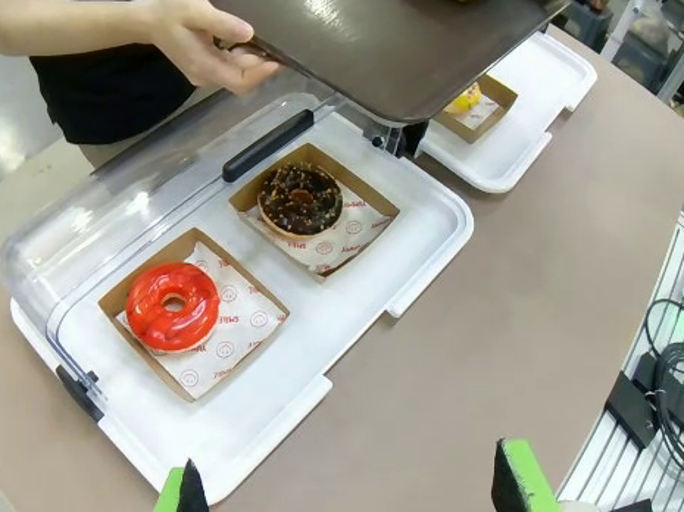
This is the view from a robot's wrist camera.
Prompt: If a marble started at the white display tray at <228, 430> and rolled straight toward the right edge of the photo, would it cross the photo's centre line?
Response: yes

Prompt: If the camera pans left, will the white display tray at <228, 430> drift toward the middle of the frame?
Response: yes

